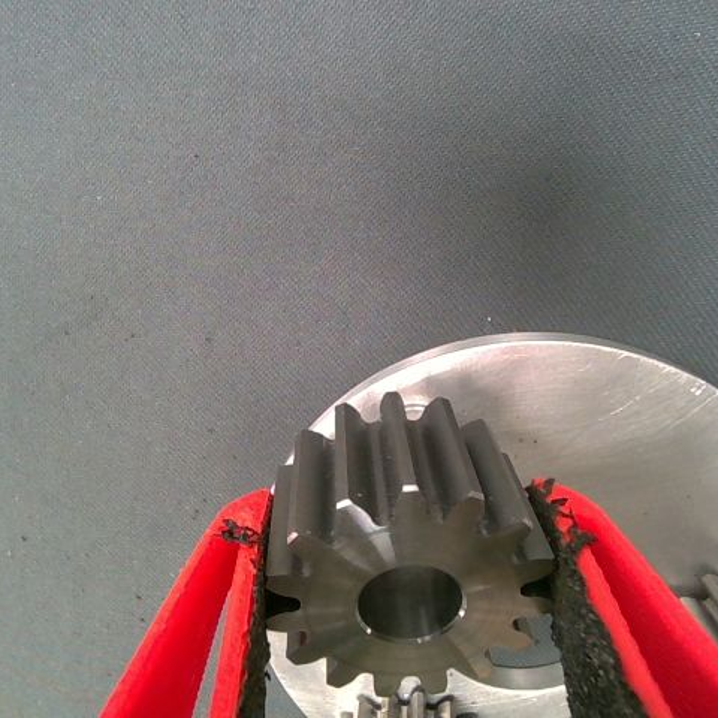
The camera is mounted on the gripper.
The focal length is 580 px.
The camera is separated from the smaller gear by 7.8 centimeters.
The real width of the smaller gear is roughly 4.0 centimeters.
